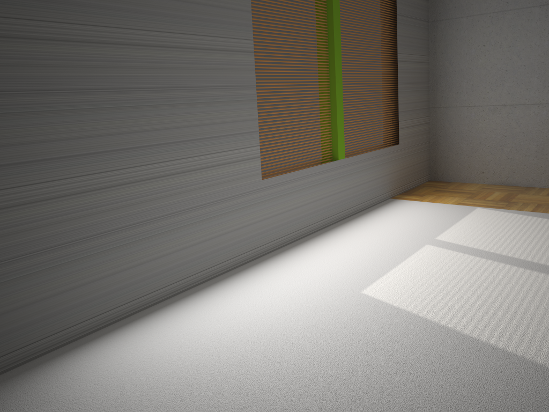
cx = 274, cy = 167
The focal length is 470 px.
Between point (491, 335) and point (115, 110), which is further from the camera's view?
point (115, 110)

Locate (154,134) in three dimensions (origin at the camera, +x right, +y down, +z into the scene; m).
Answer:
(-0.80, -0.22, 3.17)

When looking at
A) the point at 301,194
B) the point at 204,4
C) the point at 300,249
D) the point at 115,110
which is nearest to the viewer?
the point at 115,110

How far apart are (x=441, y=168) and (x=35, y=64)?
19.2 feet

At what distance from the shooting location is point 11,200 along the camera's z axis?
2481 mm

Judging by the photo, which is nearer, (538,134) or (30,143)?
(30,143)

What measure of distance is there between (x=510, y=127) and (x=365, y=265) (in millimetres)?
3780

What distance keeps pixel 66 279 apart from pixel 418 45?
550 centimetres

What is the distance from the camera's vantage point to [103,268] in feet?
9.58

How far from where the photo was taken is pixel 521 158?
20.7ft

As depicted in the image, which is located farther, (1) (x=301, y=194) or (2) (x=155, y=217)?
(1) (x=301, y=194)

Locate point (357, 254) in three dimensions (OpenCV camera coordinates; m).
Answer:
(0.71, 0.73, 4.04)

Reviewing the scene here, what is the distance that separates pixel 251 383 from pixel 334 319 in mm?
772

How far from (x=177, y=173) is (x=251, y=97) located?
97 centimetres

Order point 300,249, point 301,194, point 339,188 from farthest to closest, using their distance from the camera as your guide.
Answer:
1. point 339,188
2. point 301,194
3. point 300,249

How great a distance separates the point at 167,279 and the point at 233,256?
0.67 meters

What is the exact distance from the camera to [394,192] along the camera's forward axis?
6161 mm

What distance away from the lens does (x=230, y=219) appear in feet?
12.4

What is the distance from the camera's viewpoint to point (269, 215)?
4.17 metres

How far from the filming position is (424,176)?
6962 millimetres

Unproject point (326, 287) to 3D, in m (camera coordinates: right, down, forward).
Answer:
(0.37, 0.85, 3.38)

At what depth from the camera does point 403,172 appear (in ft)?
20.9

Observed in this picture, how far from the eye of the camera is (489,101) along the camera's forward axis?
6455 mm
